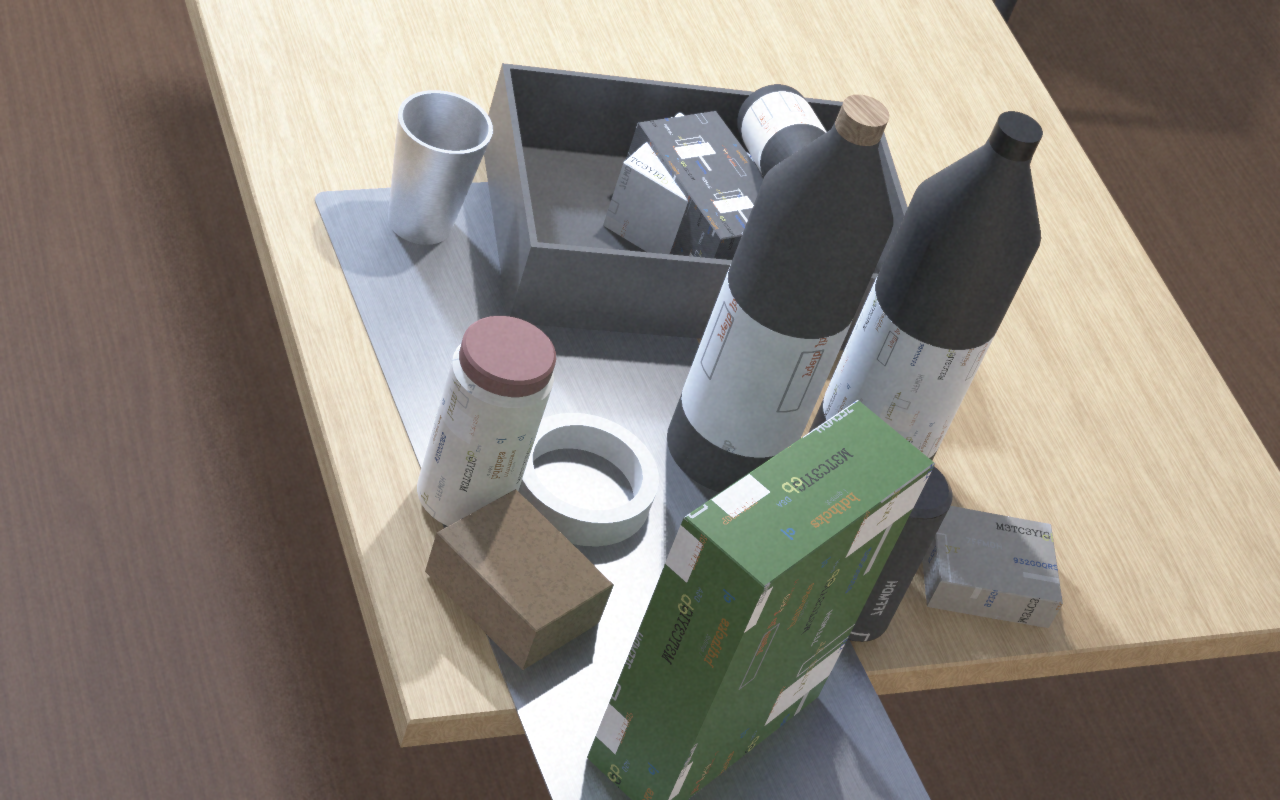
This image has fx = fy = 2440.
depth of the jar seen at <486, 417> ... 1.52 m
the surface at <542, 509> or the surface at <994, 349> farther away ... the surface at <994, 349>
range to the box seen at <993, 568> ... 1.66 m
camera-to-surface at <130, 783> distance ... 2.45 m
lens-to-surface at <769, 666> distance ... 1.43 m
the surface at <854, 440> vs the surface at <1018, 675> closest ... the surface at <854, 440>
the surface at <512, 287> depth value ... 1.74 m
